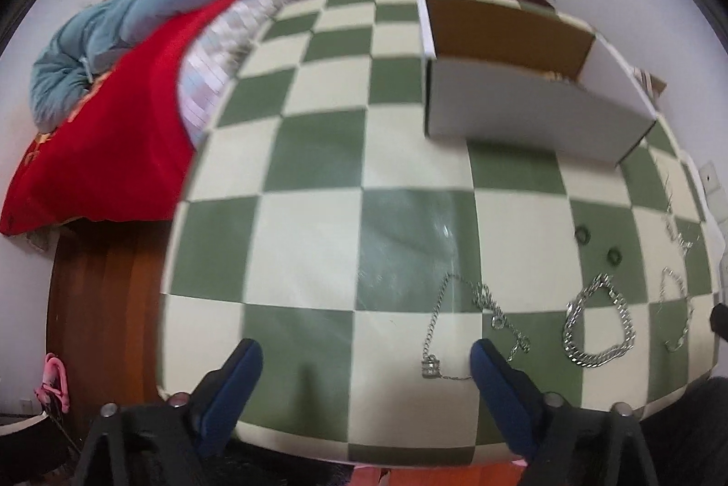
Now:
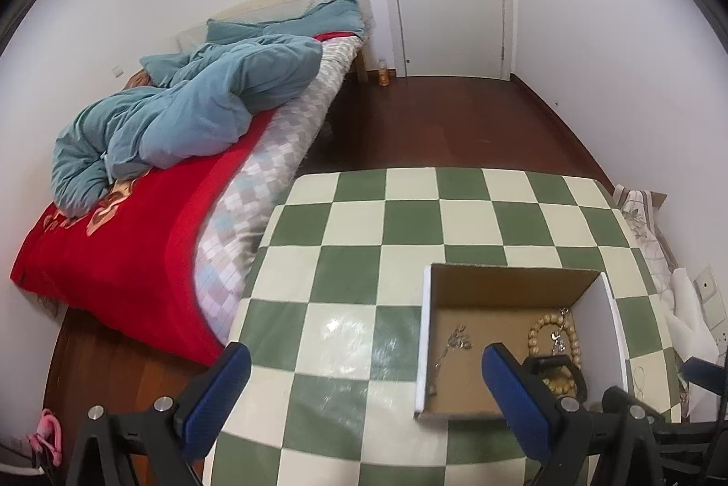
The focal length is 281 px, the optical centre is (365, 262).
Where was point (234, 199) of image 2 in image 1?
[221, 26]
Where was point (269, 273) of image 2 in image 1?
[257, 58]
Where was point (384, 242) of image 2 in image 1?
[376, 22]
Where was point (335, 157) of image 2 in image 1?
hidden
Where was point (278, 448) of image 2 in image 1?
[256, 195]
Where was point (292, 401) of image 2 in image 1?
[277, 141]
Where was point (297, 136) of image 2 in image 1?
out of view
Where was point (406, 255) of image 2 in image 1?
[399, 28]
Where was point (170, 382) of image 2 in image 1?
[160, 267]
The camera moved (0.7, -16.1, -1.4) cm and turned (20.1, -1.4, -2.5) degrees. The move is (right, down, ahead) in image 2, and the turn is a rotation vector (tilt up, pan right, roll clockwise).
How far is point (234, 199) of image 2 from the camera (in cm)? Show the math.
In image 1: (221, 26)
Lens distortion: too large to triangulate
Depth by eye ≈ 41.4 cm
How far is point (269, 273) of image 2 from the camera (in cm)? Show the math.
In image 1: (257, 58)
Lens distortion: too large to triangulate
Depth by eye ≈ 34.0 cm
